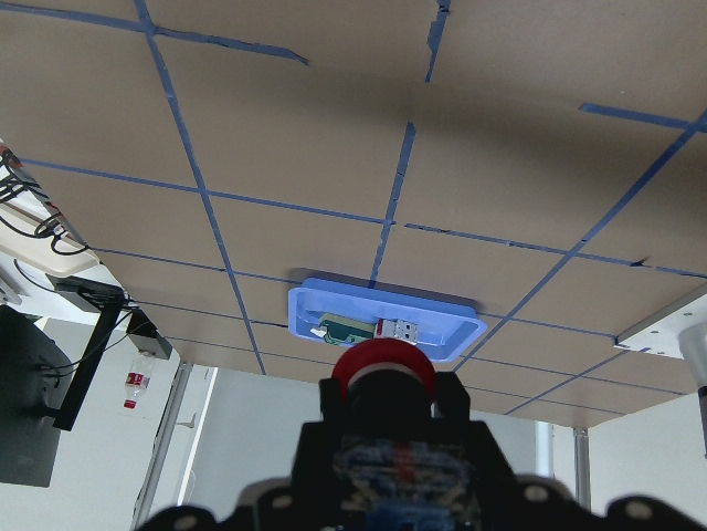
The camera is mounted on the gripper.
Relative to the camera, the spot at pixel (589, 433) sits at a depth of 1.69 m.
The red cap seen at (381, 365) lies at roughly 0.18 m from the camera.
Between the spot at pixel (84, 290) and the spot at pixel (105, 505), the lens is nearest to the spot at pixel (84, 290).
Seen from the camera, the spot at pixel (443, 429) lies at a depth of 0.15 m.
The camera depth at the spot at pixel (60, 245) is 0.98 m.
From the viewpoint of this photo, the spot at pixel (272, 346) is 1.23 m away.
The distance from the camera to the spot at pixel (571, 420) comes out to 1.49 m.
